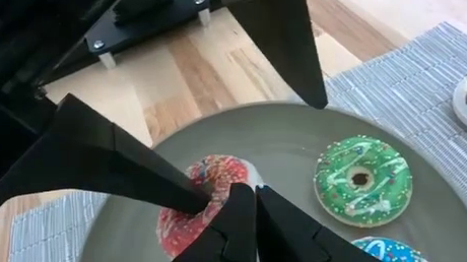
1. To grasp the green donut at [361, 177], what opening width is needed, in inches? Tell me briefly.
The width across the green donut at [361, 177] works out to 1.9 in.
